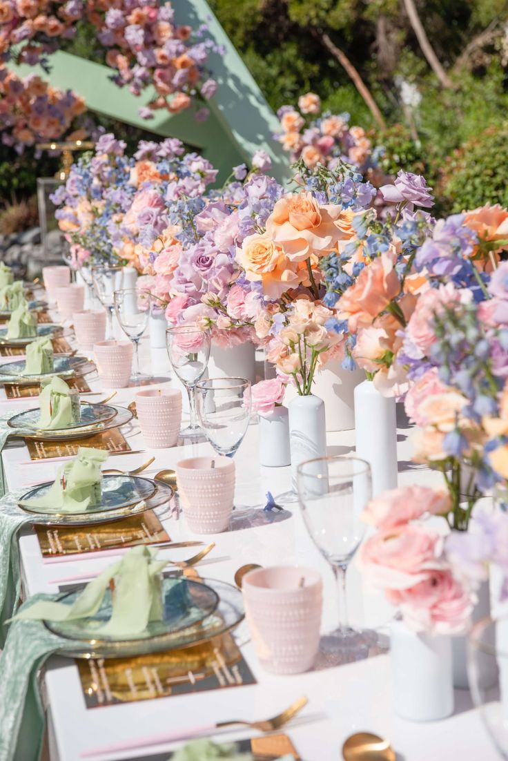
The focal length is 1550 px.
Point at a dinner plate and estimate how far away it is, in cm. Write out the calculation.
Position in the image: (173, 620)
Edges: (50, 631), (217, 599)
Span in the image = sqrt((217 - 50)^2 + (631 - 599)^2) = 170 px
Physical span: about 19.6 cm
Distance = focal length * physical span / span in the image = 1550 * 19.6 / 170 = 178.7 cm
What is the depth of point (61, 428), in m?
2.639
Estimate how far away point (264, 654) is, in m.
1.693
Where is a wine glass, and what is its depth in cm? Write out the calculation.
Position in the image: (337, 534)
Edges: (330, 458), (350, 661)
Span in the image = sqrt((350 - 330)^2 + (661 - 458)^2) = 204 px
Physical span: about 22.5 cm
Distance = focal length * physical span / span in the image = 1550 * 22.5 / 204 = 171.0 cm
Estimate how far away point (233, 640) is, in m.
1.763
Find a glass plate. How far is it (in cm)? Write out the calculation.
Position in the image: (172, 639)
Edges: (61, 654), (241, 607)
Span in the image = sqrt((241 - 61)^2 + (654 - 607)^2) = 186 px
Physical span: about 21.0 cm
Distance = focal length * physical span / span in the image = 1550 * 21.0 / 186 = 175.0 cm
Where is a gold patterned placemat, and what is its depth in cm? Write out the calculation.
Position in the image: (164, 673)
Edges: (82, 686), (246, 663)
Span in the image = sqrt((246 - 82)^2 + (686 - 663)^2) = 166 px
Physical span: about 18.2 cm
Distance = focal length * physical span / span in the image = 1550 * 18.2 / 166 = 169.9 cm
